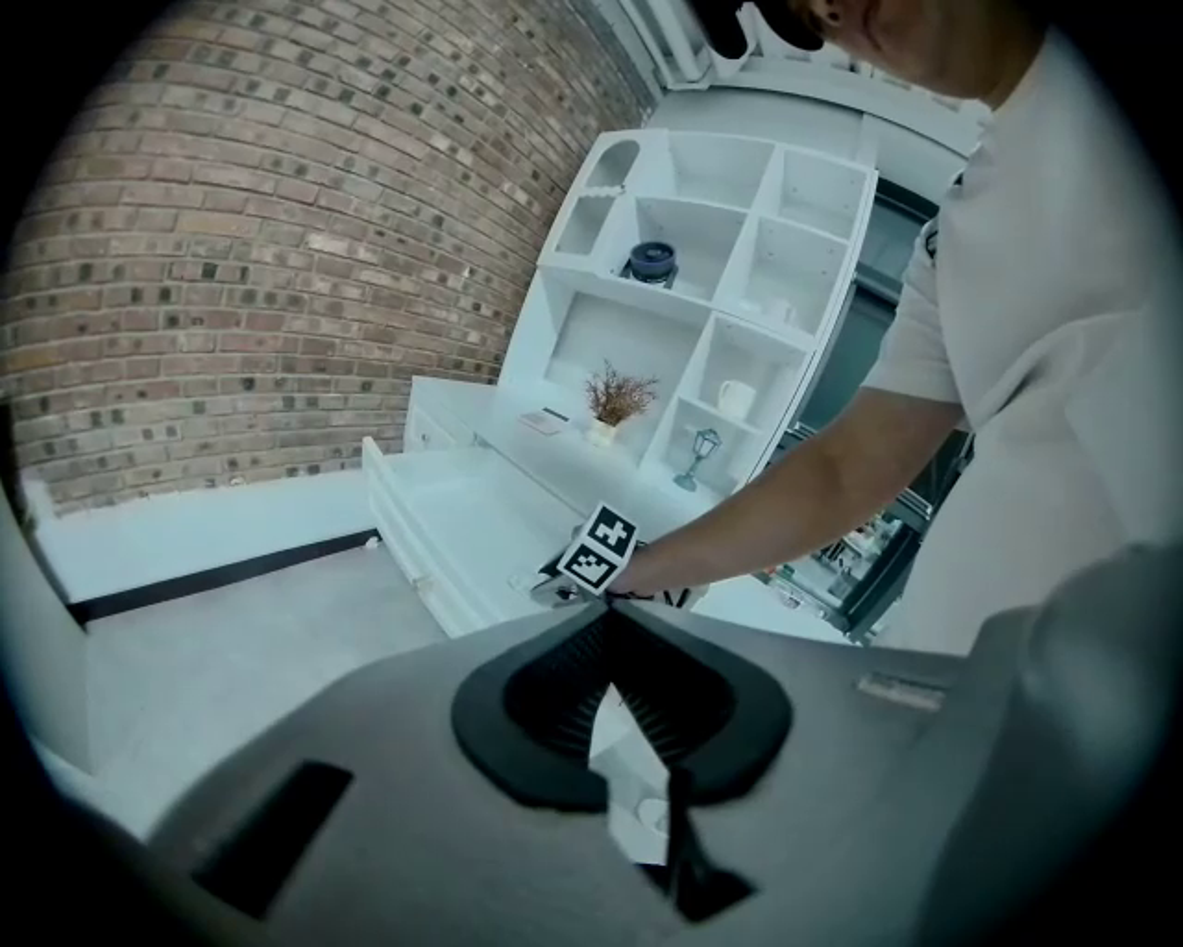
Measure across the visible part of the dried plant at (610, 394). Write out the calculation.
True span ≈ 19.9 cm
Opposite edges: (587, 386), (648, 408)
Span in the image = √((648 − 587)² + (408 − 386)²) = 65 px
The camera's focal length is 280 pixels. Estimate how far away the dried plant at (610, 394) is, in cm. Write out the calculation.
Distance from the camera = focal length × true span ÷ span in the image = 280 × 19.9 ÷ 65 = 85.7 cm
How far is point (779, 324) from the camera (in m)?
0.60
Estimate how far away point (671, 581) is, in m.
0.32
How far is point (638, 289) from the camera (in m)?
0.80
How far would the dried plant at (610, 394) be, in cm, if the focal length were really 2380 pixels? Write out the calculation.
Distance from the camera = focal length × true span ÷ span in the image = 2380 × 19.9 ÷ 65 = 728.6 cm
